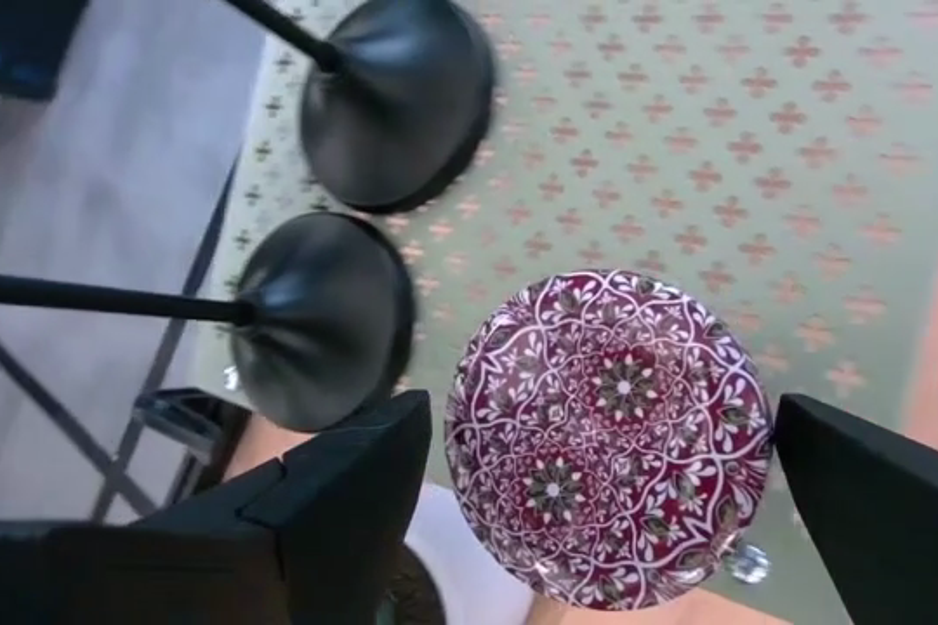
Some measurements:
1. If the camera pans steadily, which direction, right or left, makes the bases drop out of view soonest?
right
2. With pixel x growing to the right, is the gripper's x-coordinate smaller or larger than the bases's in the camera image?
larger
